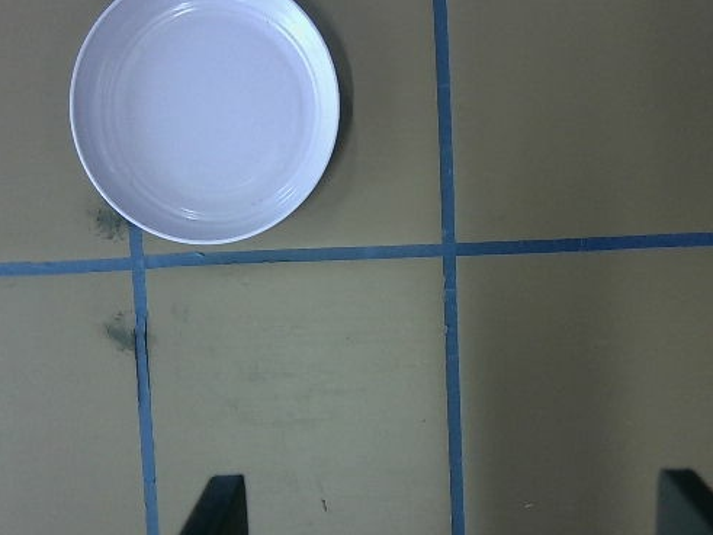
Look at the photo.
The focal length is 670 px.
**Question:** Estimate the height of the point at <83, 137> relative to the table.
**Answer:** It's 24 mm up.

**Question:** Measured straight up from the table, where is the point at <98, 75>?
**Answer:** Its height is 19 mm.

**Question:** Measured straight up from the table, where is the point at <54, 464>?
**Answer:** Its height is 0 mm.

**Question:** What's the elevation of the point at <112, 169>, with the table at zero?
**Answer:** It's 16 mm up.

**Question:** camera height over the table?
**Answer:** The camera is at 507 mm.

